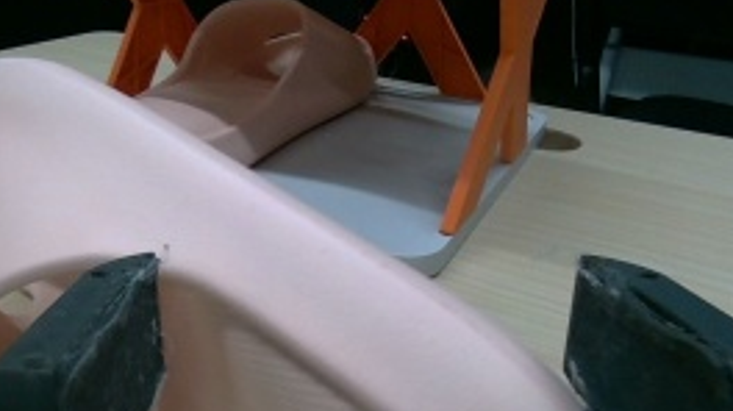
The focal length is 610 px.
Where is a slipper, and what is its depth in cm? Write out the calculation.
Pixel: (251, 90)
Edges: (198, 26), (315, 124)
Apparent size = √((315 − 198)² + (124 − 26)²) = 153 px
Physical size ≈ 10.2 cm
Distance = focal length × physical size / apparent size = 610 × 10.2 / 153 = 40.7 cm
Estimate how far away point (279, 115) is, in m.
0.37
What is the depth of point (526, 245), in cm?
30.0
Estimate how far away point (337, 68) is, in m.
0.42
